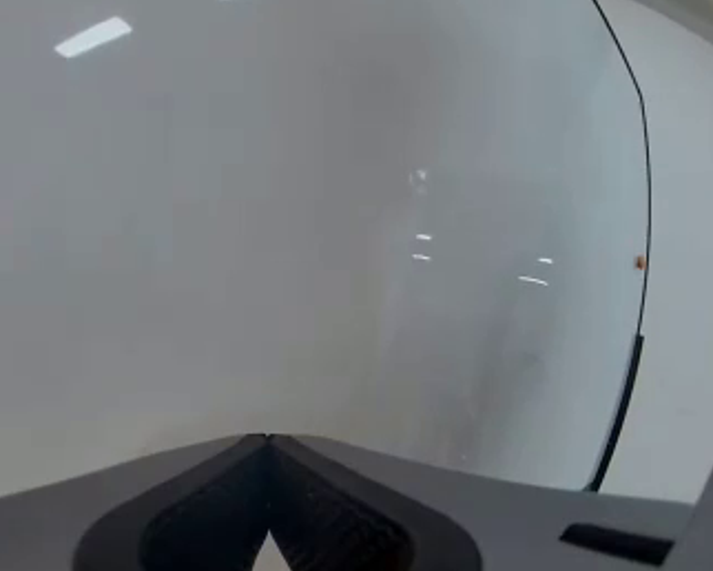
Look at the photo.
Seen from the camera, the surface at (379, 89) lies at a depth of 164 mm.
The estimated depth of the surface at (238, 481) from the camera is 85 mm.
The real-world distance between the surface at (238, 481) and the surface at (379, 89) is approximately 186 mm.
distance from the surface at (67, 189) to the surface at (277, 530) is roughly 139 mm
